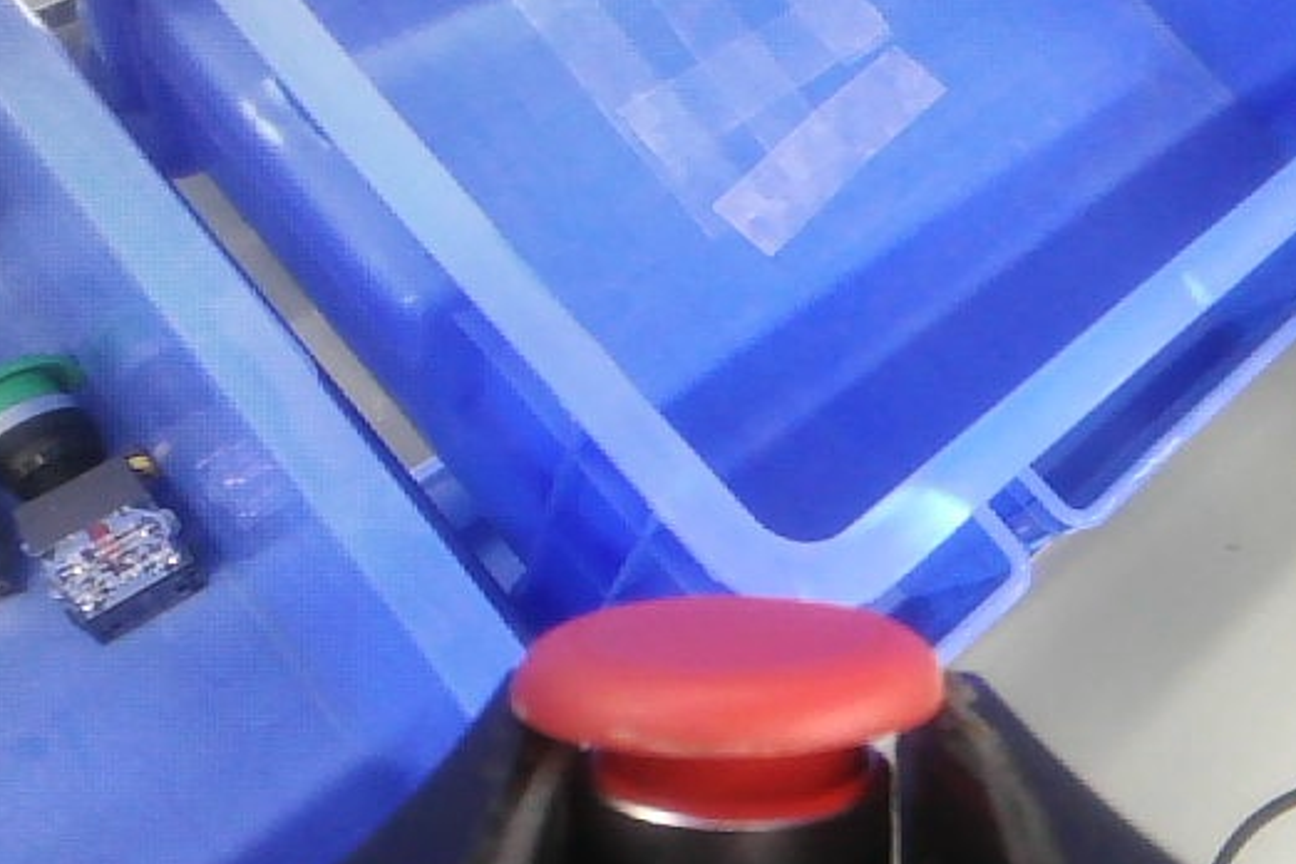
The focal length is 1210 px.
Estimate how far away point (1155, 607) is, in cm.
139.7
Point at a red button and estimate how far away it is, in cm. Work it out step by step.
Location: (721, 706)
Opposite edges: (515, 707), (937, 707)
Apparent span = 937 - 515 = 422 px
Real span ~ 3.1 cm
Distance = focal length * real span / apparent span = 1210 * 3.1 / 422 = 8.9 cm
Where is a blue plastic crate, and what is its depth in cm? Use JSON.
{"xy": [147, 788], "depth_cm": 34.6}
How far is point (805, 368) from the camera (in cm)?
46.4
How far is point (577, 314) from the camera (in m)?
0.440
